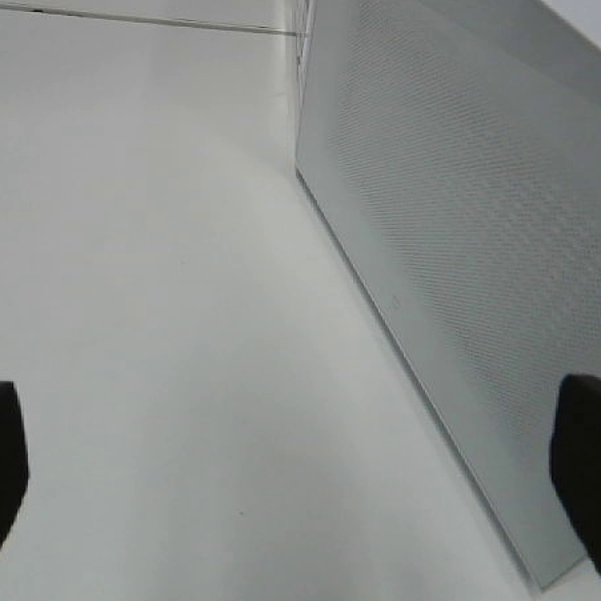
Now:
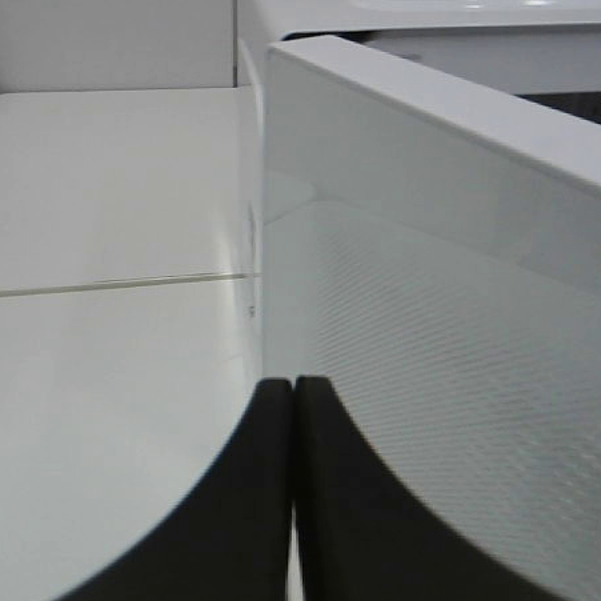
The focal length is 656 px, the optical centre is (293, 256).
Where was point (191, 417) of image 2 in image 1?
[244, 129]
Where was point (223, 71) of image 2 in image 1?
out of view
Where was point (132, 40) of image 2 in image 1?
out of view
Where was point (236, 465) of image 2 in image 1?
on the gripper
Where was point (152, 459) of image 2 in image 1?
[215, 150]
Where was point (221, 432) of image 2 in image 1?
[266, 142]
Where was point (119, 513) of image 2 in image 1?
[192, 177]
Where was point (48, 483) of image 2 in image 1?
[144, 151]
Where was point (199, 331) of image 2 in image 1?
[255, 71]
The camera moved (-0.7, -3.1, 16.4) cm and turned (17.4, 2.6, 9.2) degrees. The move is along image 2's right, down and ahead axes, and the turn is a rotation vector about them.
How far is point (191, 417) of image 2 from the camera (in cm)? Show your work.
Same point in image 1: (244, 129)
Lens distortion: small
With the camera's turn undone = (244, 129) rotated by (-17.4, -2.6, -9.2) degrees = (211, 341)
Parallax in y = 341 − 417 = -76 px
Pixels from centre = 341 − 256 = 85 px
Depth = (focal length × move down − pixels from centre × move ahead) ÷ parallax = (656 × (-3.1) − 85 × 16.4) ÷ (-76) = (-2033.6 − 1394) ÷ (-76) = -3427.6 ÷ (-76) = 45.1 cm
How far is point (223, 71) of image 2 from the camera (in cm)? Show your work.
Same point in image 1: out of view, so can't triangulate
Depth ≈ 107.6 cm
